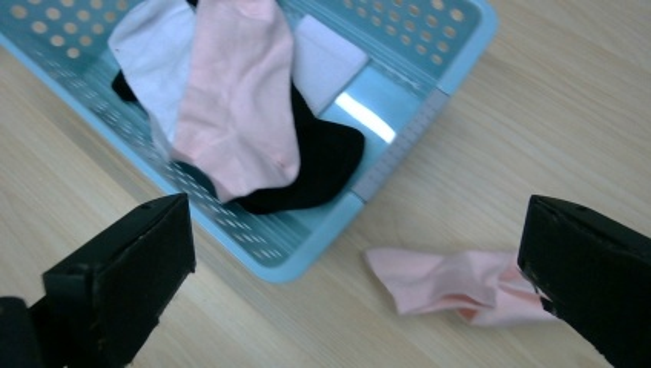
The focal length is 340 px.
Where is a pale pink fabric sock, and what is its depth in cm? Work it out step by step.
Location: (235, 134)
Edges: (181, 100), (289, 100)
Size in the image = 289 − 181 = 108 px
Physical size ≈ 7.8 cm
Depth = focal length × physical size ÷ size in the image = 340 × 7.8 ÷ 108 = 24.6 cm
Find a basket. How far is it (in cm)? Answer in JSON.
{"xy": [424, 37], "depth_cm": 25.3}
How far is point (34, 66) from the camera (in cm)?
21.6
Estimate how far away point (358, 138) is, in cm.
26.2
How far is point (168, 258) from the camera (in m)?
0.077
